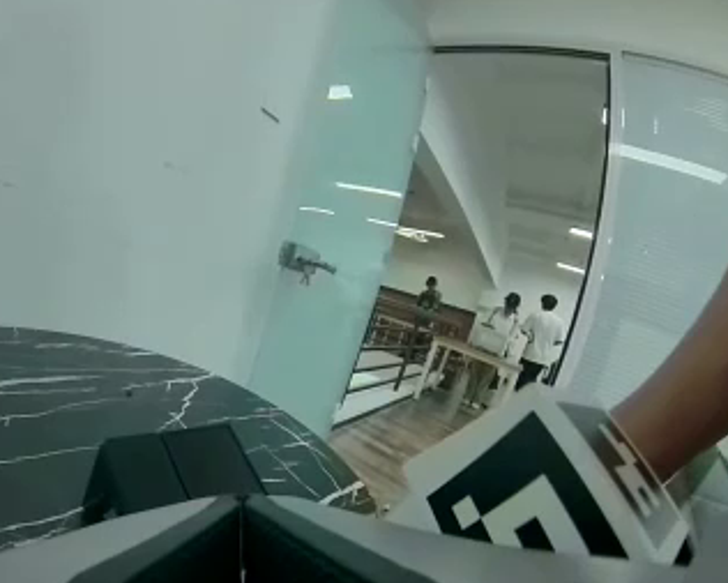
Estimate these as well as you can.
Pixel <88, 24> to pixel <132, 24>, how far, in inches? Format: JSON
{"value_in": 4.0}

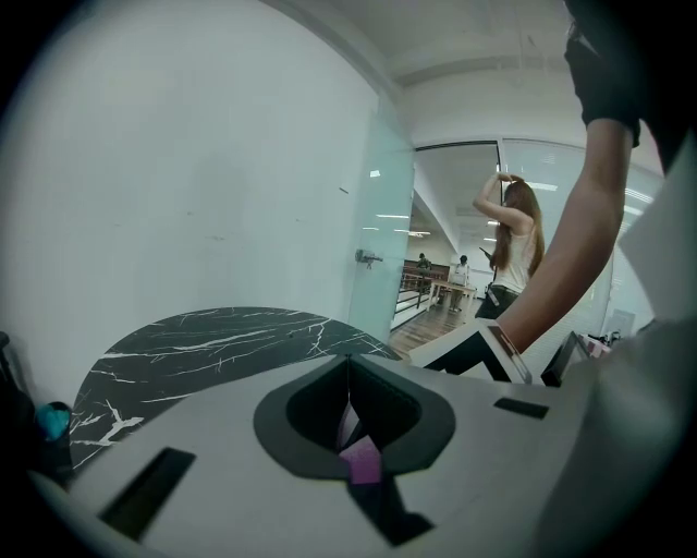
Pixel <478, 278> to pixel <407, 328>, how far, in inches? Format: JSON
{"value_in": 97.6}

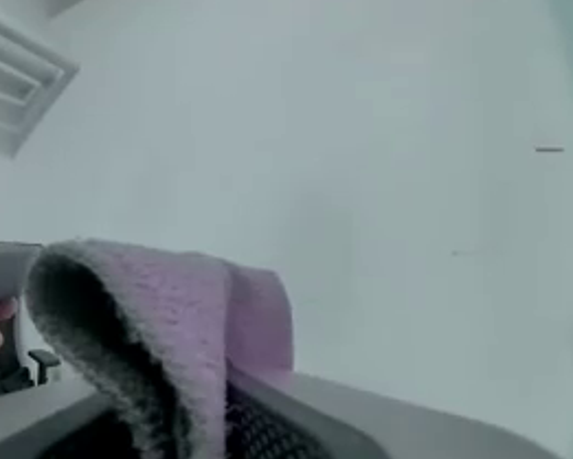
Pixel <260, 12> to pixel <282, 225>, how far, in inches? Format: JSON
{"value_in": 30.7}

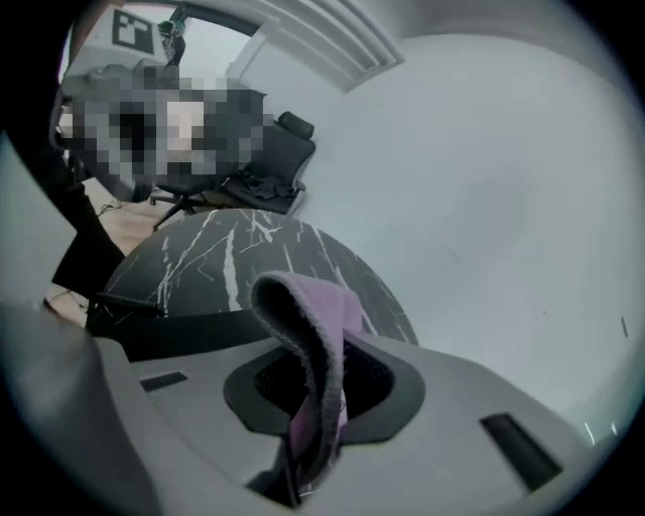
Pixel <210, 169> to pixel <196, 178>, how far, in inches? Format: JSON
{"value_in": 8.1}

